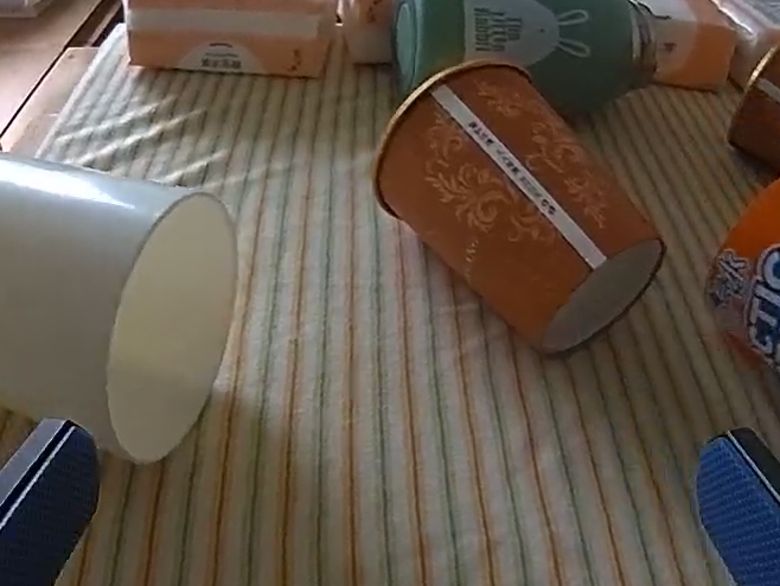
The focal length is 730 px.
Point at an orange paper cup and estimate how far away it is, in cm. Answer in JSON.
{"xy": [478, 165], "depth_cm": 22.8}
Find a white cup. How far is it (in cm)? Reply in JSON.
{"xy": [70, 293], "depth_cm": 15.3}
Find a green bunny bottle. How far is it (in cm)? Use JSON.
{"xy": [583, 42], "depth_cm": 31.7}
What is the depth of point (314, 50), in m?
0.369
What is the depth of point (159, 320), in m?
0.176
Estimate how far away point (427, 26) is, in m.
0.306
